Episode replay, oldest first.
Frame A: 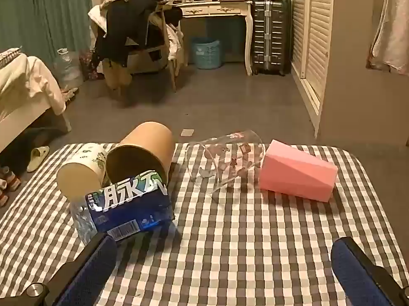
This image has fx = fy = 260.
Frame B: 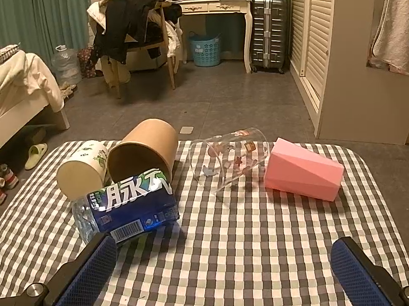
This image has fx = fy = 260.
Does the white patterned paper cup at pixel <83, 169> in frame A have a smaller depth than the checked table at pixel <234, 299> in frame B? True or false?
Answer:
false
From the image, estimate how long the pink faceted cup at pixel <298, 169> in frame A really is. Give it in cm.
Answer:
9.7 cm
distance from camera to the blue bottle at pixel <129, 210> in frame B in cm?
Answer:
24.7 cm
